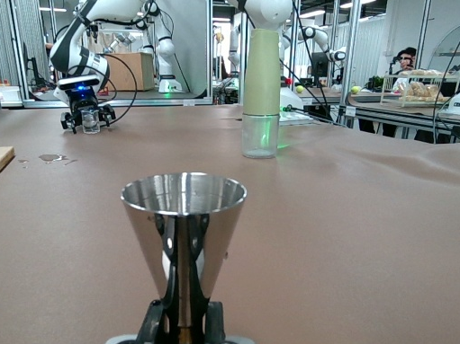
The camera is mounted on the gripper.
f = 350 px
### How far off is the jigger from the hand's fingertips in cm? Round it. Just the number.
8

